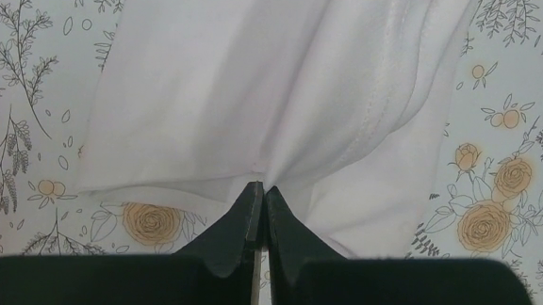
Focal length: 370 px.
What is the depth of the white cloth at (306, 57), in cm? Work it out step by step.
Real size ≈ 21.1 cm
Endpoints: (122, 15), (449, 91)
Size in the image = √((449 - 122)² + (91 - 15)²) = 336 px
Depth = focal length × real size / size in the image = 370 × 21.1 / 336 = 23.2 cm
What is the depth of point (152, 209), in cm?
25.0
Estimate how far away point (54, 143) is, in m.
0.237
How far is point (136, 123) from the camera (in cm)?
23.6
